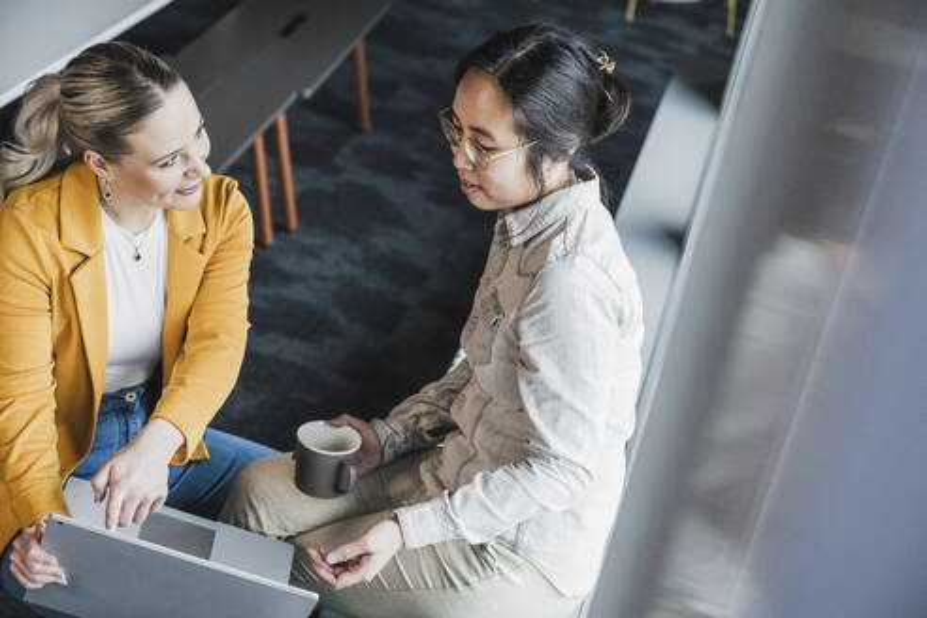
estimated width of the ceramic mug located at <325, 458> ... 0.09 m
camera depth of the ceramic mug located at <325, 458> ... 2.16 m
